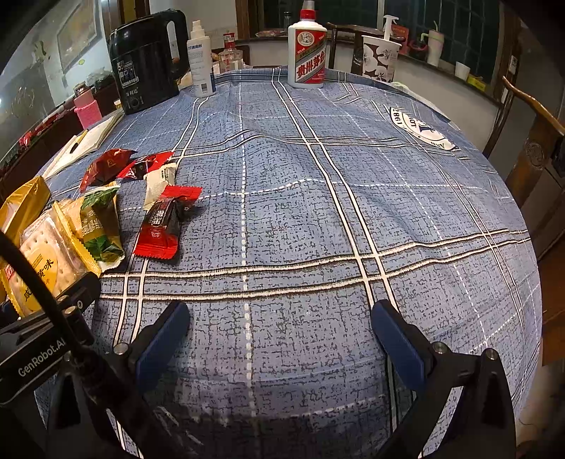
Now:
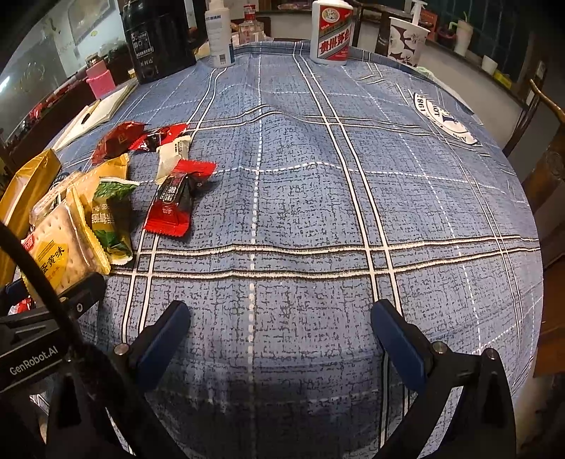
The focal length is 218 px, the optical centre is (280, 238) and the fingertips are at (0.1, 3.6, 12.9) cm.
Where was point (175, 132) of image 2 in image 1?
[161, 160]
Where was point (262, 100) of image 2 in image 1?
[243, 125]
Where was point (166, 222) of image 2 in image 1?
[155, 246]
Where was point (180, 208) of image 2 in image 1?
[168, 231]
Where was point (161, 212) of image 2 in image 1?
[149, 236]
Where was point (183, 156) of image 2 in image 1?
[170, 182]
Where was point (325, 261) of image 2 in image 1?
[316, 274]
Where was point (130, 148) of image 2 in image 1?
[117, 176]
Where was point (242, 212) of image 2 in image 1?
[231, 236]
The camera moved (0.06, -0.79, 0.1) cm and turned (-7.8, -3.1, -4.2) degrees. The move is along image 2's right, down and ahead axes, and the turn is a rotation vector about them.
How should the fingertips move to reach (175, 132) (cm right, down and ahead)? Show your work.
In image 1: (161, 160)
Lens distortion: too large to triangulate
Depth by eye ≈ 17.4 cm
Right of the camera ≈ -10.0 cm
Down from the camera ≈ -10.2 cm
From the fingertips = (right, down, depth) - fingertips = (-10.0, -10.2, 17.4) - (0.1, 3.6, 12.9) = (-10.1, -13.8, 4.5) cm
Between the fingers? no
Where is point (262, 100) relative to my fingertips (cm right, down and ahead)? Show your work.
In image 1: (243, 125)
Lens distortion: too large to triangulate
Depth by eye ≈ 19.5 cm
Right of the camera ≈ -1.9 cm
Down from the camera ≈ -14.6 cm
From the fingertips = (right, down, depth) - fingertips = (-1.9, -14.6, 19.5) - (0.1, 3.6, 12.9) = (-2.0, -18.2, 6.6) cm
Between the fingers? no
